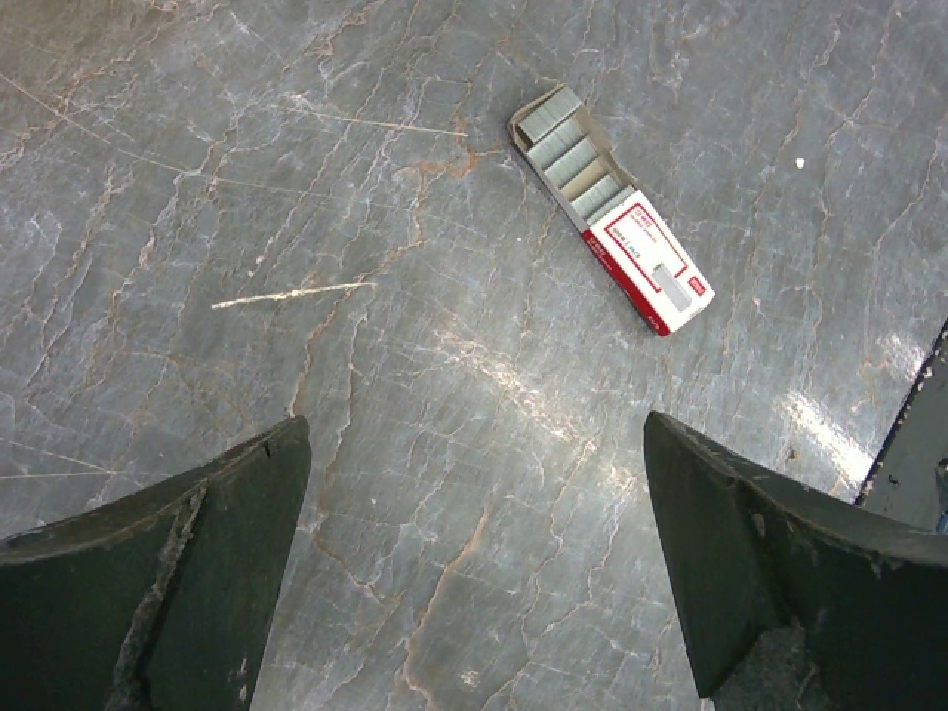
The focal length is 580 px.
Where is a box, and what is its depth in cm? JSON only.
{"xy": [554, 132], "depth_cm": 29.6}
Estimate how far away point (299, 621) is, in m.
0.240
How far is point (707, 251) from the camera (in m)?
0.326
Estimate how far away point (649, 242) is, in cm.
29.5
